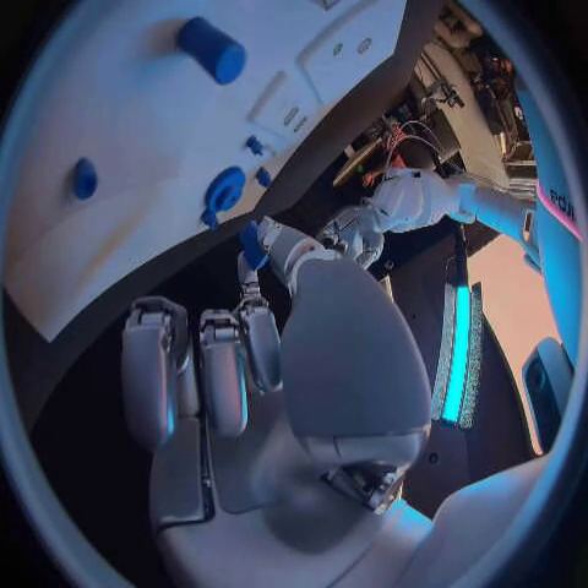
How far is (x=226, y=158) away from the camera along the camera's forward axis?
0.493 feet

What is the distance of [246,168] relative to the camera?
20.1cm

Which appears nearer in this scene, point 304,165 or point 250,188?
point 250,188

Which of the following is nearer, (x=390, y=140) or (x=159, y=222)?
(x=159, y=222)

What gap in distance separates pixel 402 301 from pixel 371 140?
1.917 m

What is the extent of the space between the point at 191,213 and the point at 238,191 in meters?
0.065

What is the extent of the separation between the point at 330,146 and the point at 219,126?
399 millimetres

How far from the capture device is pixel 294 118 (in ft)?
0.530

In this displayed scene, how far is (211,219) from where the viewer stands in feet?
0.672

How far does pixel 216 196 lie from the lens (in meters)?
0.177

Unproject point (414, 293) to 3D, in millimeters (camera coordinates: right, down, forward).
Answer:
(1940, -11, 2123)

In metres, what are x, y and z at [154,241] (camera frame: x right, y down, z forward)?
(-0.156, -0.049, 0.151)

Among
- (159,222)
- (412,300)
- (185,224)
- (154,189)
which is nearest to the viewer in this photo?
(154,189)

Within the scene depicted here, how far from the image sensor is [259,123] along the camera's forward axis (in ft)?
0.428

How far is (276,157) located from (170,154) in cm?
18.7

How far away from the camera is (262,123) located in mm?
134

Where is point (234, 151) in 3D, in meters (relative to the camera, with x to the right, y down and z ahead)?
(-0.061, -0.127, 0.152)

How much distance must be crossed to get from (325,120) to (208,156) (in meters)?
0.232

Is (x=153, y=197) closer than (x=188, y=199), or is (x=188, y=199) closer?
(x=153, y=197)

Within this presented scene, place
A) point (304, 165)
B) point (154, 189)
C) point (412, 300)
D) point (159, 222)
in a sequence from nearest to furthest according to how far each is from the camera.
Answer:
point (154, 189), point (159, 222), point (304, 165), point (412, 300)

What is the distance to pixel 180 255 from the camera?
0.818ft

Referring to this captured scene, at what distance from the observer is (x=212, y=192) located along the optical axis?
6.66 inches

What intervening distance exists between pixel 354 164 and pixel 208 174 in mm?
1640
